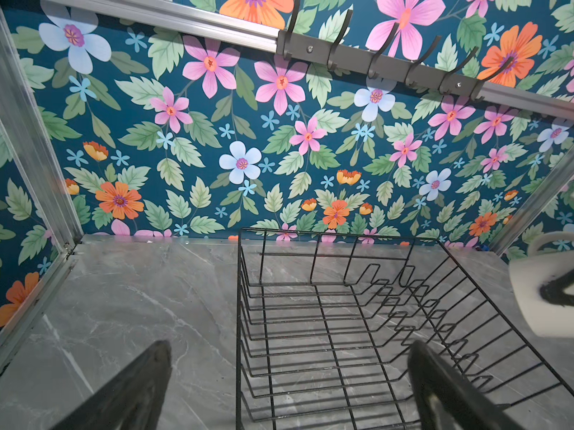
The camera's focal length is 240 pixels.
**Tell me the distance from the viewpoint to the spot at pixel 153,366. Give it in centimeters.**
Its depth is about 8.2 centimeters.

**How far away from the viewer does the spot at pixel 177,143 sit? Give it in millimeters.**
It's about 468 millimeters away.

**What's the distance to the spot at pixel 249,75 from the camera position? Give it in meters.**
Roughly 0.424 meters.

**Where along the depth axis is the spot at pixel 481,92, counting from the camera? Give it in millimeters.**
463 millimeters or so.

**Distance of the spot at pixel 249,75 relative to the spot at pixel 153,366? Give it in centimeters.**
Best guess: 44.1 centimeters.

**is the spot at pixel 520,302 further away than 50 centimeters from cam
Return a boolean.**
False

